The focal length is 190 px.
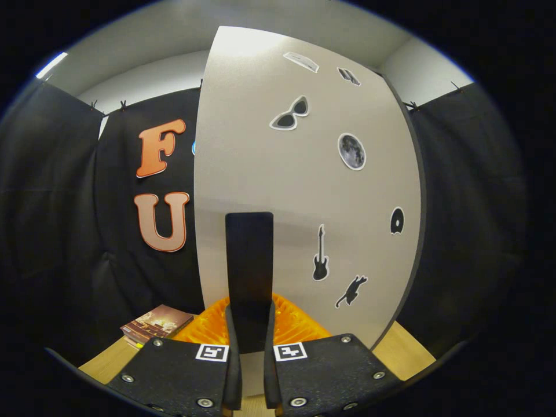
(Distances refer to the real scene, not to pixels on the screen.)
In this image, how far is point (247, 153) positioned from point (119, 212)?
89.3 cm

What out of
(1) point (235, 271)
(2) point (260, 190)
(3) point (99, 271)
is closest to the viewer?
(1) point (235, 271)

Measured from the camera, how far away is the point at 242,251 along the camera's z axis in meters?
0.14

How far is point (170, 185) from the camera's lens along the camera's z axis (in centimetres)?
70.8

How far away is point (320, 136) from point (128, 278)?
1.03m

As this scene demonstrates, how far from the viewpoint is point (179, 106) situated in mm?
737

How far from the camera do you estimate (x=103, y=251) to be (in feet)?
2.07

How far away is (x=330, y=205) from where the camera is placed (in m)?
0.19

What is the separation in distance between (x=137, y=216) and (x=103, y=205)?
0.24 meters

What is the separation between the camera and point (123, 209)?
26.96 inches

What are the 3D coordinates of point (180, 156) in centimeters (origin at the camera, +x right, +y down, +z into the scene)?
(-41.5, -26.9, 71.9)

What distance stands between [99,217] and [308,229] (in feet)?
3.38

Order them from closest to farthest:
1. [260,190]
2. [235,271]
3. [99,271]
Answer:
1. [235,271]
2. [260,190]
3. [99,271]

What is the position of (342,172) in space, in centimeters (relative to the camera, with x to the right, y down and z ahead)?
(7.1, -4.4, 19.6)

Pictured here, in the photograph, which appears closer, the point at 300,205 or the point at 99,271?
the point at 300,205

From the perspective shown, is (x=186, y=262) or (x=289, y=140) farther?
(x=186, y=262)

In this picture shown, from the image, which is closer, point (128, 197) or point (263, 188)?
point (263, 188)

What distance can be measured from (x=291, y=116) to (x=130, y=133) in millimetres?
1015

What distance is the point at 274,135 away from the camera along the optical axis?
17.6 cm

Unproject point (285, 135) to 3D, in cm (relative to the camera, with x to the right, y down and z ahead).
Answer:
(0.9, -8.4, 17.8)

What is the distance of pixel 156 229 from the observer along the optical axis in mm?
697

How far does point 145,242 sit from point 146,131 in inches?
25.13

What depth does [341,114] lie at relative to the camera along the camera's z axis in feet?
0.62
